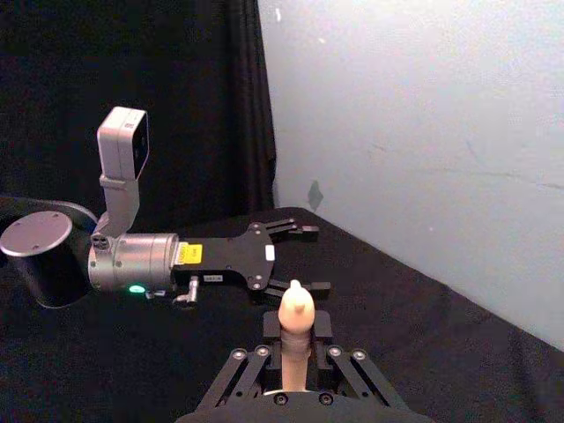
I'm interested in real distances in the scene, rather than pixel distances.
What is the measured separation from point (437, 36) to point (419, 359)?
0.40m

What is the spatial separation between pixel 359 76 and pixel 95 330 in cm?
55.8

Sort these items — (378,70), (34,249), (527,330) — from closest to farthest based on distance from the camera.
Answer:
(34,249) < (527,330) < (378,70)

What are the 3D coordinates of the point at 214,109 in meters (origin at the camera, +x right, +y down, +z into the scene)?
(-0.172, -0.269, 0.913)

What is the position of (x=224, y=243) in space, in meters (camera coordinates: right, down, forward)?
(-0.056, 0.032, 0.351)

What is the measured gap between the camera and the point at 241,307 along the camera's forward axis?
1.596 ft

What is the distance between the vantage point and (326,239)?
2.260 ft

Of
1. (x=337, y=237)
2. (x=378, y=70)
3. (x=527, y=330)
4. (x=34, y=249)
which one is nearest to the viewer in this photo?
(x=34, y=249)

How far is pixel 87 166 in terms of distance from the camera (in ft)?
2.64

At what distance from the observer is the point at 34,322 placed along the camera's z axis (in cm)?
47.1

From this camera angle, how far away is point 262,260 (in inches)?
13.23

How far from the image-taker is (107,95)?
78.8cm

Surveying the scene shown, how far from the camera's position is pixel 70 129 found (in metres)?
0.77

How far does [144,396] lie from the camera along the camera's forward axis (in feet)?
1.13

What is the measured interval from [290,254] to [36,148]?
1.971 ft

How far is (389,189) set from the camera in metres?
0.58

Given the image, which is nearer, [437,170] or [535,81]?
[535,81]

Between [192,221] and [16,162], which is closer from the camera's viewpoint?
[16,162]

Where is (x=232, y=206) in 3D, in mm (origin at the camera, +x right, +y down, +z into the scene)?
(-138, -15, 1006)

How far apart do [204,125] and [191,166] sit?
11.2cm

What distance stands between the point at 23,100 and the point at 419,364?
866mm

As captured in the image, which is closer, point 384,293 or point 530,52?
point 530,52

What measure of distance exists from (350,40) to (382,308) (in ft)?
1.45
